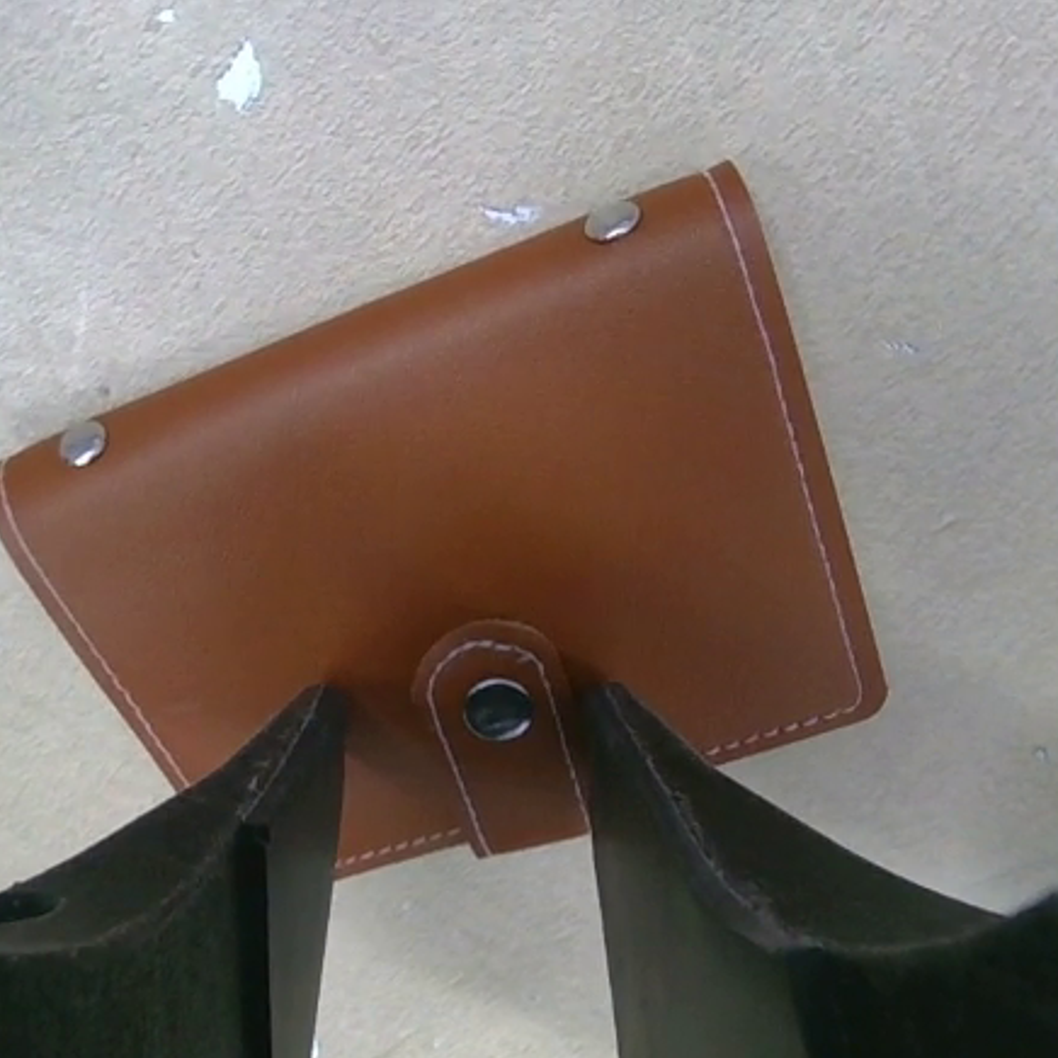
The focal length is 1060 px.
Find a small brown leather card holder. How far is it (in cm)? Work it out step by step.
Position in the image: (486, 493)
Edge pixels: (122, 711), (816, 429)
Span in the image = √((816 − 122)² + (711 − 429)²) = 749 px
True span ≈ 10.3 cm
Depth = focal length × true span / span in the image = 1060 × 10.3 / 749 = 14.6 cm
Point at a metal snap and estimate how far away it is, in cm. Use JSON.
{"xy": [501, 704], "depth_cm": 14.3}
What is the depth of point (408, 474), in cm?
13.6
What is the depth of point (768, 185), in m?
0.132
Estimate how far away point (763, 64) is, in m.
0.126
